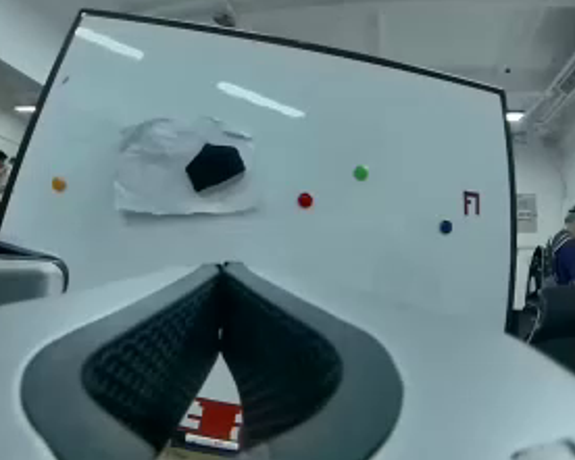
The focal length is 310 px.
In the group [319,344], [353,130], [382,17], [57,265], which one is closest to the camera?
[319,344]

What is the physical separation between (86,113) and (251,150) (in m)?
0.387

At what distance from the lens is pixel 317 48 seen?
26.89 inches

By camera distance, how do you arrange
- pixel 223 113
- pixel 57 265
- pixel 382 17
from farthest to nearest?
pixel 382 17, pixel 223 113, pixel 57 265

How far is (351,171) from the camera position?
68.8 centimetres

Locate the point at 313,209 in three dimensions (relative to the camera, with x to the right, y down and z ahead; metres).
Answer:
(0.054, -0.041, 0.670)

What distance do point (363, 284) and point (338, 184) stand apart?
0.212 meters

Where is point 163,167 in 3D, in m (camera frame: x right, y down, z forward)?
(-0.253, -0.118, 0.608)

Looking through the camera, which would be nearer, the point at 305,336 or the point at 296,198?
the point at 305,336

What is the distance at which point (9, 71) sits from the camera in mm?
2530

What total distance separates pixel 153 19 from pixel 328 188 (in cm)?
59.3

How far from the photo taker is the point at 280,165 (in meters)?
0.658

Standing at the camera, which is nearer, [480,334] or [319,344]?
[319,344]

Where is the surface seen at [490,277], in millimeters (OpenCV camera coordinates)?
(481, 139, 752)

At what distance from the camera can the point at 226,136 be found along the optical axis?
0.629 meters

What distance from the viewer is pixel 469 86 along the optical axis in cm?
76.5

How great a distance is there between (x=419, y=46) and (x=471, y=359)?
3355 mm

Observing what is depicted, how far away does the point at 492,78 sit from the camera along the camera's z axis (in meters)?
3.394

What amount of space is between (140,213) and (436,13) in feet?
10.734

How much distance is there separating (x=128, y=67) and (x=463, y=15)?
10.760ft

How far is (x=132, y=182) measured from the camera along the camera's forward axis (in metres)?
0.586

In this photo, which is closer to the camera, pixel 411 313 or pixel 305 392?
pixel 305 392

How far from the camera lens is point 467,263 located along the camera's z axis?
2.426 ft
